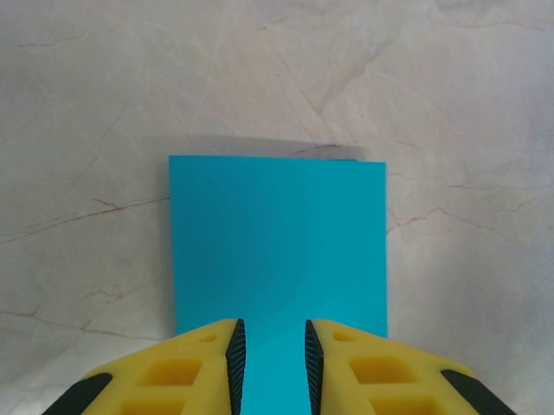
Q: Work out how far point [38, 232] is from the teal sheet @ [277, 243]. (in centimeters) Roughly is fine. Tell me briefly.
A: Taking depth into account, point [38, 232] and the teal sheet @ [277, 243] are 8 cm apart.
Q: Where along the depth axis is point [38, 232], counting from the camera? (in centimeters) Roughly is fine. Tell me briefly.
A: The distance between the lens and point [38, 232] is 10 cm.
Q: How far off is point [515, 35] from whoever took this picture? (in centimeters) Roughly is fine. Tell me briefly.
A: Point [515, 35] appears at a camera distance of 24 cm.
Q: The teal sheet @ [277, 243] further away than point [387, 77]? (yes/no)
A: No
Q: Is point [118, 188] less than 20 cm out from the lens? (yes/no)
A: Yes
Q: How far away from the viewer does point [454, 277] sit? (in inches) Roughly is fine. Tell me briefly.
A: The camera is separated from point [454, 277] by 8 in.
